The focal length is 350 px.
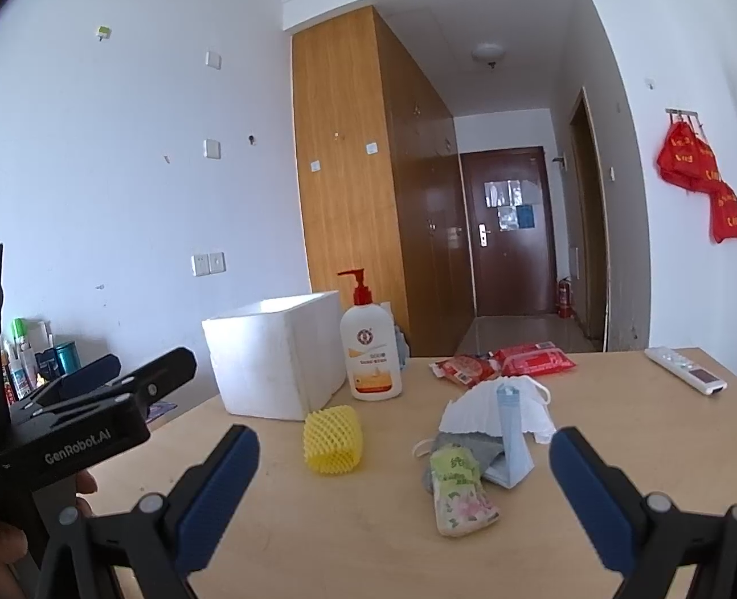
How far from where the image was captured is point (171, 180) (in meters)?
1.180

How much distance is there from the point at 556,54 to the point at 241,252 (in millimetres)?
2814

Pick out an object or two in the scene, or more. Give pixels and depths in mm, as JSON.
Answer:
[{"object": "desk", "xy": [659, 481], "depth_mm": 197}]

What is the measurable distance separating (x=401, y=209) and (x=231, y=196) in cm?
88.8

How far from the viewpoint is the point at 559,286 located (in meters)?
3.554

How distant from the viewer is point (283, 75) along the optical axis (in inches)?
70.90

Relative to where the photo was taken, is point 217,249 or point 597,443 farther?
point 217,249

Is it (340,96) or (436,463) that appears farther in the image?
(340,96)

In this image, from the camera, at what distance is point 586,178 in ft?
7.926

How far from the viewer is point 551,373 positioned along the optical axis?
48.6 cm

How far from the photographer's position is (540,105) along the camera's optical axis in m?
3.266

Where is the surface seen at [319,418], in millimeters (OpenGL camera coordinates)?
(-61, -140, -397)

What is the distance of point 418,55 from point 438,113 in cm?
79.7

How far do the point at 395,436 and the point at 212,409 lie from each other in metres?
0.347

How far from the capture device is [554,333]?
9.936 feet

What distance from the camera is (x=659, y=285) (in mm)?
1192

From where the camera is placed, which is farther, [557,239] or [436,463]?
[557,239]

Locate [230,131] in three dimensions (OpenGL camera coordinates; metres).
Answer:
(-0.682, 0.818, -1.462)
